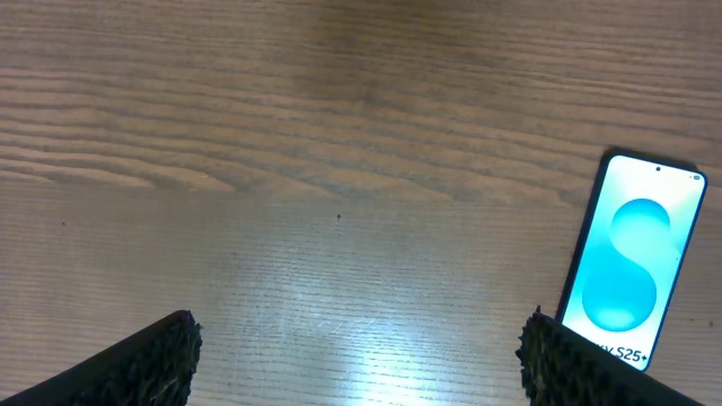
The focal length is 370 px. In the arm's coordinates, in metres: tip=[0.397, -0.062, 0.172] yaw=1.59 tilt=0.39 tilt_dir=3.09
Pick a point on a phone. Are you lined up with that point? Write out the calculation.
Phone: at (650, 187)
Where the gripper would land: (355, 233)
Offset right in the picture ≈ 0.214 m
Offset up in the picture ≈ 0.037 m
Picture right, in the arm's axes = (cos(yaw), sin(yaw)) = (cos(1.59), sin(1.59)) = (-0.019, 1.000)
Picture up, in the arm's axes = (-sin(yaw), cos(yaw)) = (-1.000, -0.019)
Move = offset right × picture right + offset up × picture up = 0.214 × (-0.019, 1.000) + 0.037 × (-1.000, -0.019) = (-0.041, 0.213) m
Target = tip + move = (0.397, -0.062) + (-0.041, 0.213) = (0.356, 0.151) m
Length of the move = √((-0.041)² + 0.213²) = 0.217 m
Lined up (within 0.02 m)? 0.217 ≥ 0.02, so no
